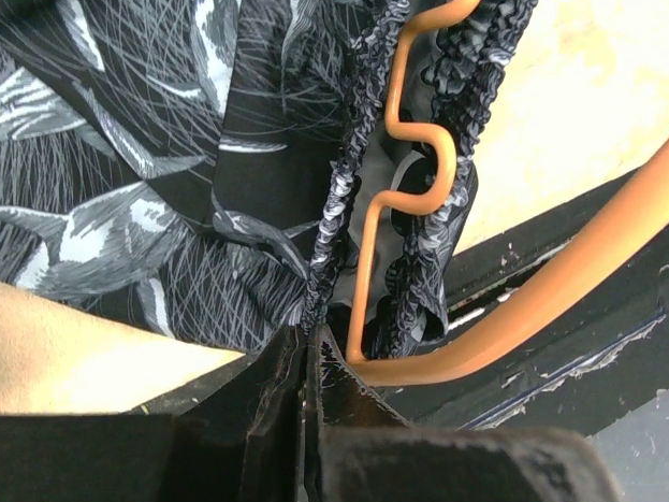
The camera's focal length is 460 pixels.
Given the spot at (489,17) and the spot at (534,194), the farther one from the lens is the spot at (534,194).
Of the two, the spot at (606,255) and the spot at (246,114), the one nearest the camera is the spot at (606,255).
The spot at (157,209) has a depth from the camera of 0.185 m.
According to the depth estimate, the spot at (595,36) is 0.237 m from the camera.
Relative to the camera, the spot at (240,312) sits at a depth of 0.198 m.
